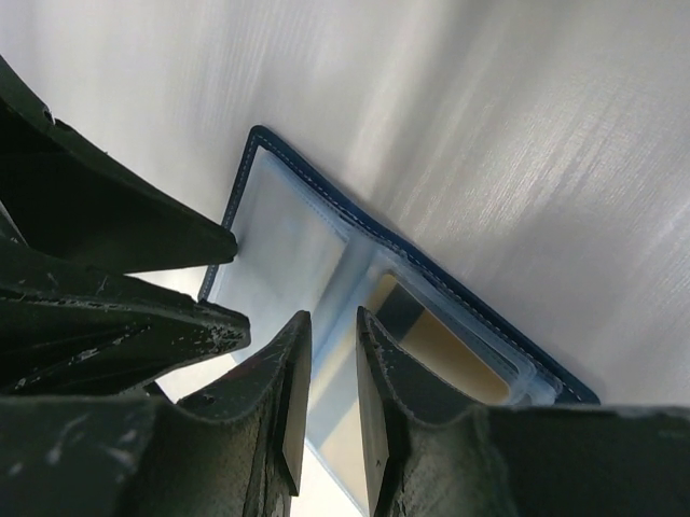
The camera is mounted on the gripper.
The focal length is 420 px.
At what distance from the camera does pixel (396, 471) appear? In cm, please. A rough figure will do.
about 7 centimetres
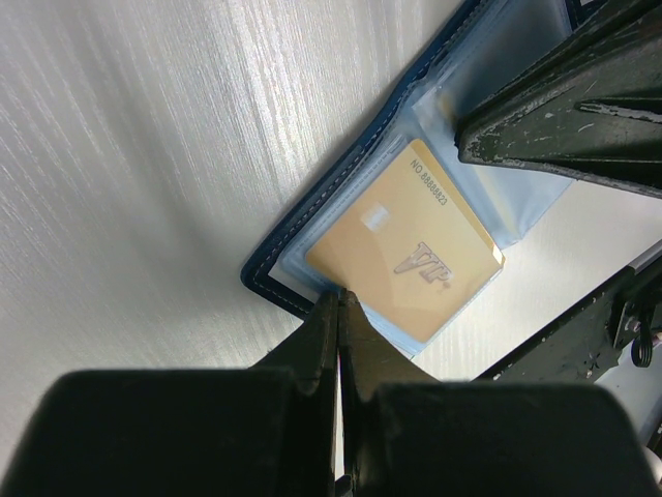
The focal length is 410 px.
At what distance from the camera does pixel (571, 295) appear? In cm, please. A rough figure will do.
about 27 centimetres
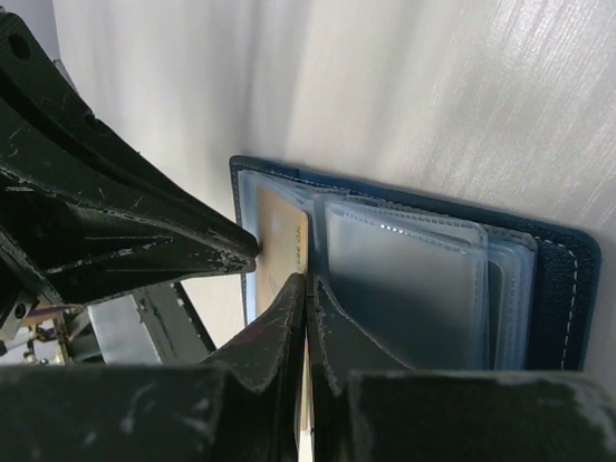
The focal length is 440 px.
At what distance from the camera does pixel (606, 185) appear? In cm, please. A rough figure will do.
about 8 centimetres
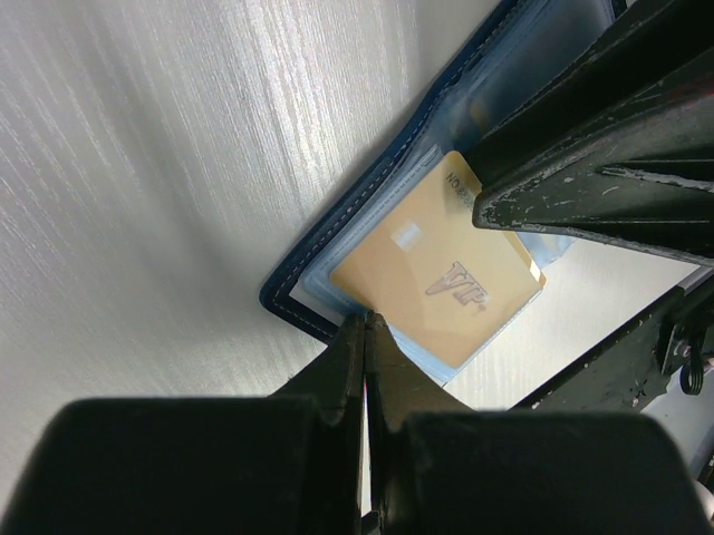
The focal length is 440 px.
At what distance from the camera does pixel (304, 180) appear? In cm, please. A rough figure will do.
about 12 centimetres
